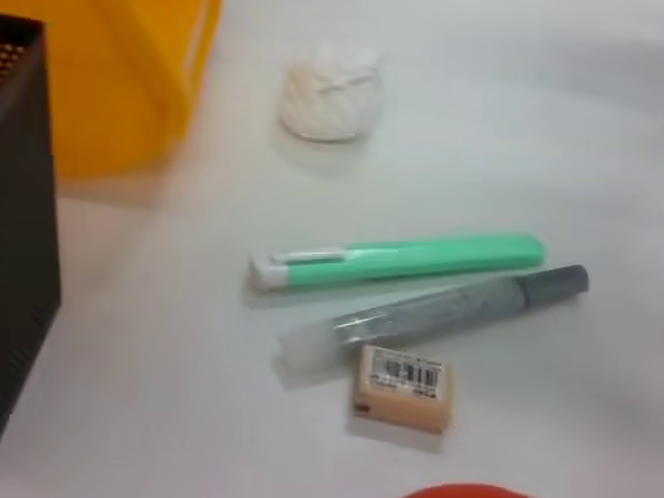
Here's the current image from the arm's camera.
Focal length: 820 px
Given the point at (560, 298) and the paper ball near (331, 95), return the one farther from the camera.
the paper ball near (331, 95)
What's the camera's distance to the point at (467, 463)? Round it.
about 27 cm
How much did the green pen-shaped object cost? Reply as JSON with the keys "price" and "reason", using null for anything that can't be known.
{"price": null, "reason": "The photo doesn't show what the green object cost."}
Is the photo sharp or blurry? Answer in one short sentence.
The photo is rather blurry, with soft edges on many of the objects.
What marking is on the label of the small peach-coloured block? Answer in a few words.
A black-and-white barcode
